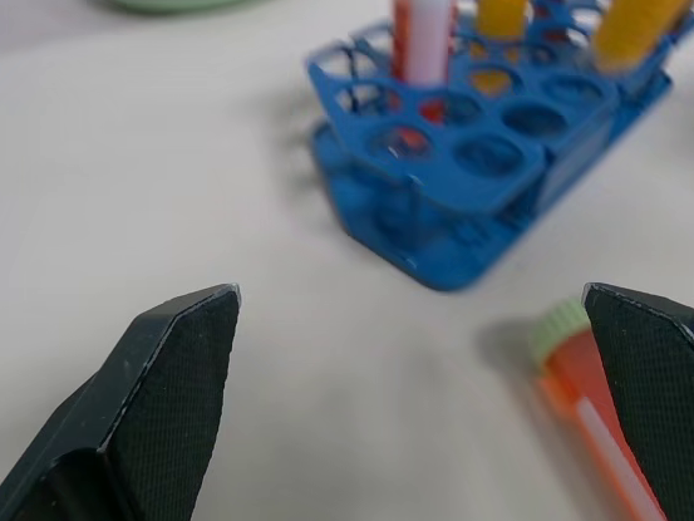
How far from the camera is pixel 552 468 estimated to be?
14.8 cm

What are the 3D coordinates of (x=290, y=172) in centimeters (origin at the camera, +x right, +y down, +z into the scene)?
(-2.9, -4.5, 25.6)

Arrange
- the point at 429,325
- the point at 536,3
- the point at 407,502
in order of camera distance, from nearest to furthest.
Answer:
the point at 407,502
the point at 429,325
the point at 536,3

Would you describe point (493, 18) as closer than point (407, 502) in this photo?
No

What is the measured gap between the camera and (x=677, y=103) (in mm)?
294

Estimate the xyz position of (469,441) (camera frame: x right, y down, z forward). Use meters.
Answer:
(0.039, 0.058, 0.156)

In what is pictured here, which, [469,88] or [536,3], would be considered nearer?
[469,88]

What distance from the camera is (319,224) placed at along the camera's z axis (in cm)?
22.9

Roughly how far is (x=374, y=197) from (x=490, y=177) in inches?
2.59

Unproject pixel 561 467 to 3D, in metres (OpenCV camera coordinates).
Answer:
(0.066, 0.064, 0.149)

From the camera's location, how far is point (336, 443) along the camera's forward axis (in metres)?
0.153

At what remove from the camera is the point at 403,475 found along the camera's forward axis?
148 mm

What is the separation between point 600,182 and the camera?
24.6 cm

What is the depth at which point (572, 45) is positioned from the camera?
25.6cm

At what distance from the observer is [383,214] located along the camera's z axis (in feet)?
0.739

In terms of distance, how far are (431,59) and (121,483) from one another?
0.208 metres

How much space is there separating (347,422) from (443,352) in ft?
0.146

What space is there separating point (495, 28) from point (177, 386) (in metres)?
0.255

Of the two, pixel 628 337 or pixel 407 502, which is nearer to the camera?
pixel 628 337

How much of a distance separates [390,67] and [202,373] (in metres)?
0.190

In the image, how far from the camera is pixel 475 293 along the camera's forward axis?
0.198 m

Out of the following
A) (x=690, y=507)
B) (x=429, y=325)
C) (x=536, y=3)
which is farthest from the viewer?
(x=536, y=3)

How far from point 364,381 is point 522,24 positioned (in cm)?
20.9
